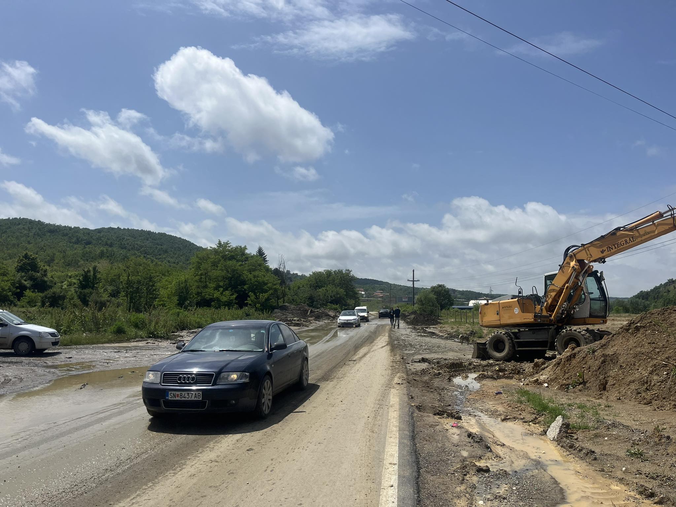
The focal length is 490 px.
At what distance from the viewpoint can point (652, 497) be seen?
4.59 metres

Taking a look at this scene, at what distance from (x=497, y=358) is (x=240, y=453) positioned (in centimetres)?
1447

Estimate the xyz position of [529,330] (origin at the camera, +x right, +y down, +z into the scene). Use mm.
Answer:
(7230, 2926, 18625)

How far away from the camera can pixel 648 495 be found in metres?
4.63

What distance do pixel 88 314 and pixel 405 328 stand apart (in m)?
26.2

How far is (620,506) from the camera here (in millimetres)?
4445

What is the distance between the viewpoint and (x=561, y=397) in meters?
10.1

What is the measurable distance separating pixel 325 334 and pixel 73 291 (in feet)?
171

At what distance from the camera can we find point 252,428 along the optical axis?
285 inches

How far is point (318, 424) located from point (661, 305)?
53.9m

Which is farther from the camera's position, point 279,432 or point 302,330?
point 302,330

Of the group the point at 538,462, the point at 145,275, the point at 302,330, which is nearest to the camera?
the point at 538,462

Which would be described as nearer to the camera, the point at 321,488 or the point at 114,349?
the point at 321,488

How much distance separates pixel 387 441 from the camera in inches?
254

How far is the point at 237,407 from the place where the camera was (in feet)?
23.7

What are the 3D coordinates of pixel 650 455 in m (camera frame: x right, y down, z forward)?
(3.66, 2.37, 5.78)

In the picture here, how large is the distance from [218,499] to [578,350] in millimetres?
10065

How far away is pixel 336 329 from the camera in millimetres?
41594

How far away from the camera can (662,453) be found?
227 inches

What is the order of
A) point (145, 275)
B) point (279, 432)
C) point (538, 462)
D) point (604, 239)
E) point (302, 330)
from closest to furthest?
point (538, 462), point (279, 432), point (604, 239), point (302, 330), point (145, 275)

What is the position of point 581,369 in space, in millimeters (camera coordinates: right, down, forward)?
(5488, 2616, 11109)

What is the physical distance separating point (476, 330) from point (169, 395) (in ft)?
106
